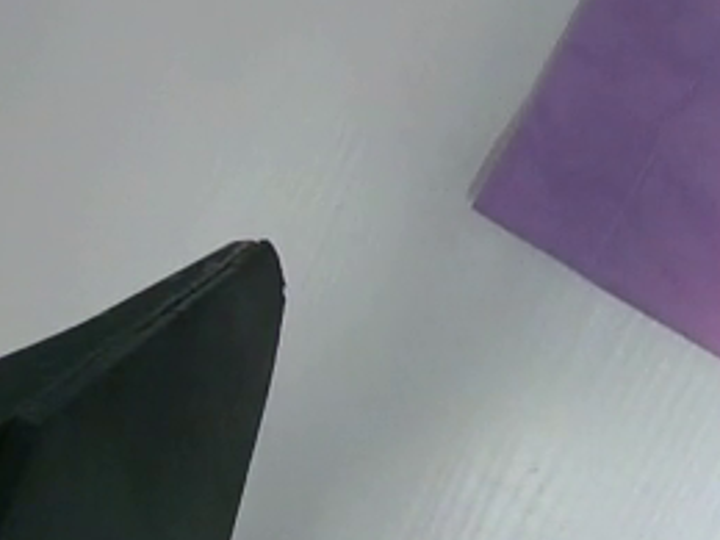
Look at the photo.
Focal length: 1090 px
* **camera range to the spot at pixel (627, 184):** 38 cm
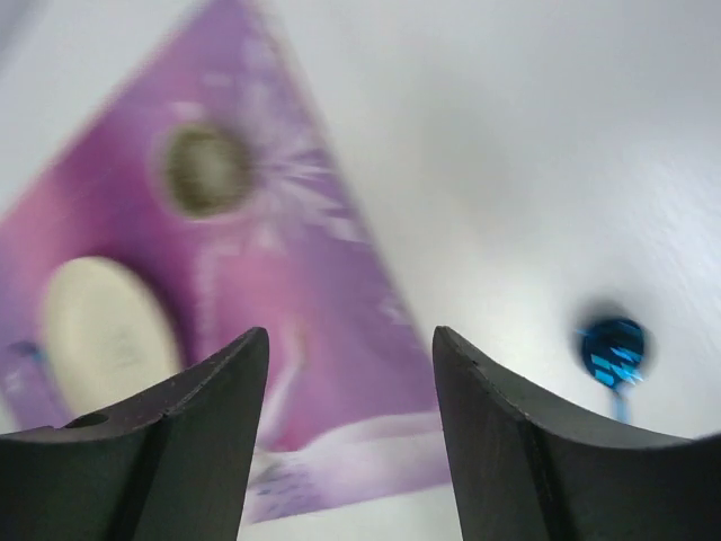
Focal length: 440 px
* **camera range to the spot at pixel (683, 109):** 23 cm
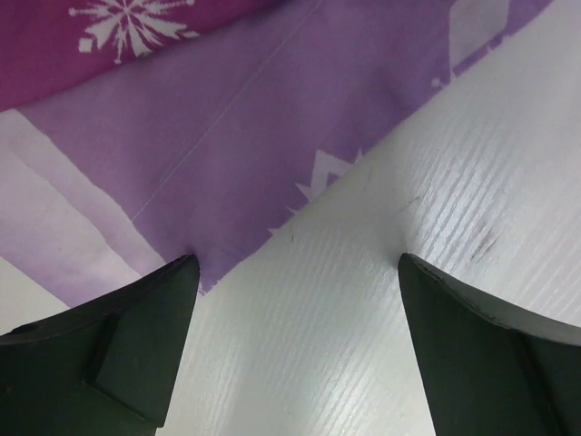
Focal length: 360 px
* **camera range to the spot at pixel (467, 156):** 13 cm
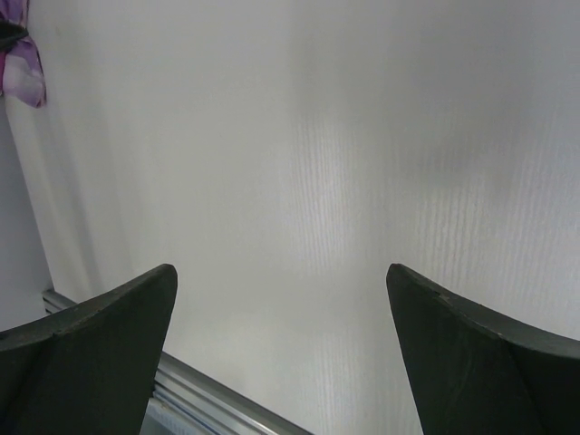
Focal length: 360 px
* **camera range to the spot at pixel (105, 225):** 52 cm
